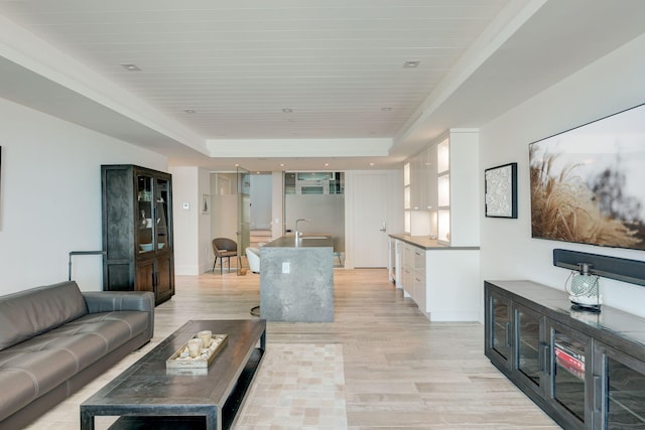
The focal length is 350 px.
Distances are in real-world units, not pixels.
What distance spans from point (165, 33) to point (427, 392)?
3.23m

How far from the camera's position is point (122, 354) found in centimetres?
310

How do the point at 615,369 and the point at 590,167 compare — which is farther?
the point at 590,167

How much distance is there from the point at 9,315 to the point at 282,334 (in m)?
2.36

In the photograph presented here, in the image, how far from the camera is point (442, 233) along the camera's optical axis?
5.01 metres

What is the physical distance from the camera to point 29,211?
3395 millimetres

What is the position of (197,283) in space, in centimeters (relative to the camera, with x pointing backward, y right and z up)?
(-675, -242, -132)

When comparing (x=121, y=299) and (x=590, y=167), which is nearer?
(x=590, y=167)

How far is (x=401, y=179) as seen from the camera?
8.27 metres

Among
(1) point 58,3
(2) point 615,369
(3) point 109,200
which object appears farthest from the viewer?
(3) point 109,200

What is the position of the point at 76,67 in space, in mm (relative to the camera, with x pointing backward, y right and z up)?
(-2953, -2080, 1242)

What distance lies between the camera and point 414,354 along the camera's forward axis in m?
3.29

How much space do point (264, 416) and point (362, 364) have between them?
1081mm

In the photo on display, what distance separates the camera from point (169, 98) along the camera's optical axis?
389 centimetres

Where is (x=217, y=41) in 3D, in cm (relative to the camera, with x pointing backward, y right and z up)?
(-263, -79, 130)

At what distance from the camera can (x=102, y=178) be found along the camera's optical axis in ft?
14.5

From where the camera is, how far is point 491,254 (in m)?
3.98

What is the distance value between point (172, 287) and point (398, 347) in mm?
3762

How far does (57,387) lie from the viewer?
7.64ft

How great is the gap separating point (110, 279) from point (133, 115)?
2.12 metres

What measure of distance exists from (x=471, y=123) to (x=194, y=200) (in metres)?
5.87

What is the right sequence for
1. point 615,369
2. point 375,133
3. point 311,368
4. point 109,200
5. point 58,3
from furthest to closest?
1. point 375,133
2. point 109,200
3. point 311,368
4. point 58,3
5. point 615,369
